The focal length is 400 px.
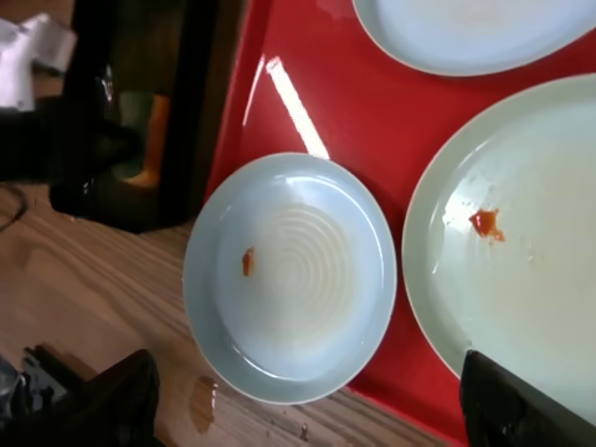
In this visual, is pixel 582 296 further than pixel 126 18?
No

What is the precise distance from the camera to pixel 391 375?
279 mm

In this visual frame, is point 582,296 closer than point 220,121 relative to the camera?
Yes

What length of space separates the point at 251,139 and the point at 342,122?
88mm

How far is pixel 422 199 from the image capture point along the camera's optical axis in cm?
26.0

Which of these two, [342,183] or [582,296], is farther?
[342,183]

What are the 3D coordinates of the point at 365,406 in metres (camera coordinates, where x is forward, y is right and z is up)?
(0.291, 0.049, -0.133)

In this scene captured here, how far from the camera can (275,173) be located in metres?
0.33

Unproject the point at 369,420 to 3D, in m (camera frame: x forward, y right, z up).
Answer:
(0.289, 0.052, -0.142)

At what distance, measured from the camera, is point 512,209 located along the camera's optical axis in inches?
9.48

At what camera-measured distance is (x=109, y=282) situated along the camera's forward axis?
1.490 ft

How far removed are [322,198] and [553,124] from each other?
15.8cm

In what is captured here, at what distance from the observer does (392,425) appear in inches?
11.00

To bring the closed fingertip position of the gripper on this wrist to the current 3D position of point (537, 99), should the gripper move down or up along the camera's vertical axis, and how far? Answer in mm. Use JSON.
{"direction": "up", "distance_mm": 104}

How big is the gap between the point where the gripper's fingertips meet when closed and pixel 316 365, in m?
0.22

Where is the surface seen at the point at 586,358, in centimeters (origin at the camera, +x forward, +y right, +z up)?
(21.8, 16.1, -7.5)

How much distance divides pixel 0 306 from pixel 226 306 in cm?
43.6

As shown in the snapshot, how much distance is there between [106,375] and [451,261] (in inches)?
8.91

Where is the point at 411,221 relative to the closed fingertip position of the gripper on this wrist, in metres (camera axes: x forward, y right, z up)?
(0.168, 0.072, 0.036)

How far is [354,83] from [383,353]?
0.20m

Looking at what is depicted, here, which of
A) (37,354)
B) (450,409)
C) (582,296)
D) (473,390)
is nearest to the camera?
(473,390)

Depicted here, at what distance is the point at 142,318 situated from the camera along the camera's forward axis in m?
0.42

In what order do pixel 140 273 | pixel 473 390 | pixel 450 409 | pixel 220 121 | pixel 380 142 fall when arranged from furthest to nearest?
pixel 140 273, pixel 220 121, pixel 380 142, pixel 450 409, pixel 473 390

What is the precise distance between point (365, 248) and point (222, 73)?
217 mm

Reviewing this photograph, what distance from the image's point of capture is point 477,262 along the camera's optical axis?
250mm

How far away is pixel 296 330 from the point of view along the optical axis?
0.32 metres

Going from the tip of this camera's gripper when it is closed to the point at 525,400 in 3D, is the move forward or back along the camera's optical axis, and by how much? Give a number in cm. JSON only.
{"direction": "back", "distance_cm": 2.7}
